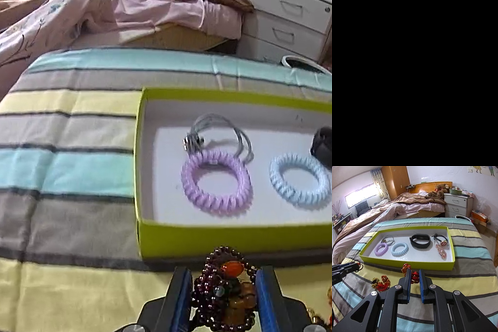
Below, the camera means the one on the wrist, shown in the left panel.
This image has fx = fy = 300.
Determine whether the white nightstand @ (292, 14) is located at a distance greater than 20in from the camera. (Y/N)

Y

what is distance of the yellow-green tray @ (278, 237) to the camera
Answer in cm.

About 16.3cm

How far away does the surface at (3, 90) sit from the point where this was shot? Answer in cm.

About 55.4cm

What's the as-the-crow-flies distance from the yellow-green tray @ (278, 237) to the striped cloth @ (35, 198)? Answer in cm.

About 16.5cm

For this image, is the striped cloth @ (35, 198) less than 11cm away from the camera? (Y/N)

N

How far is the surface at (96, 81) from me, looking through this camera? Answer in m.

About 0.330m

